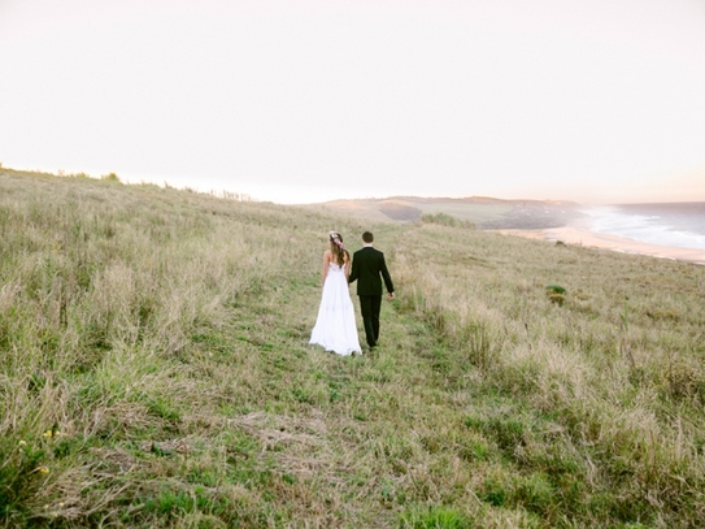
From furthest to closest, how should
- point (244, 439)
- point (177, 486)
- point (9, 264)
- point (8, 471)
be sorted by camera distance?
point (9, 264)
point (244, 439)
point (177, 486)
point (8, 471)

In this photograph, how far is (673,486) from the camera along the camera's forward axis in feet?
11.9

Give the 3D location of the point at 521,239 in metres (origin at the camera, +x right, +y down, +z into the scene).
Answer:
(18.63, -2.71, 42.49)

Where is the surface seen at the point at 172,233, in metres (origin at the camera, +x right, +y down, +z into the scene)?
(-5.98, -1.03, 12.93)

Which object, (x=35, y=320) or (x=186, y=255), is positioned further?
(x=186, y=255)

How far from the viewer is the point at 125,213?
48.2ft

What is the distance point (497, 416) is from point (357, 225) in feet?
105

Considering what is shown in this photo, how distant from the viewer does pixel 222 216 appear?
23646 millimetres

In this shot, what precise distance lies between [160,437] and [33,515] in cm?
133

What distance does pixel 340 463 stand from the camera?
3914mm

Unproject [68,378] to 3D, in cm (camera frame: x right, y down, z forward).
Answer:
(-285, 115, 393)

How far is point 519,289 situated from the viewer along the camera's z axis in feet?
52.1

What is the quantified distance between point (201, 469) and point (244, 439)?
1.95ft

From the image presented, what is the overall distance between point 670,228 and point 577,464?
93270 millimetres

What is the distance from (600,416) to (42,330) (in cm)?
665

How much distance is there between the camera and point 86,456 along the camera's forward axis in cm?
305

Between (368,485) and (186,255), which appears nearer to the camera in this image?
(368,485)

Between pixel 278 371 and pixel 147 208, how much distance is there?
588 inches

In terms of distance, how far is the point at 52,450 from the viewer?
2.85 metres

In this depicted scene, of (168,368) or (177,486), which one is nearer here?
(177,486)

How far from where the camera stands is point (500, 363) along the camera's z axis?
6.75 meters

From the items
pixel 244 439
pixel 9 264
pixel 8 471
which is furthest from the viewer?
pixel 9 264

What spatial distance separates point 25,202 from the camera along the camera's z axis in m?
12.0
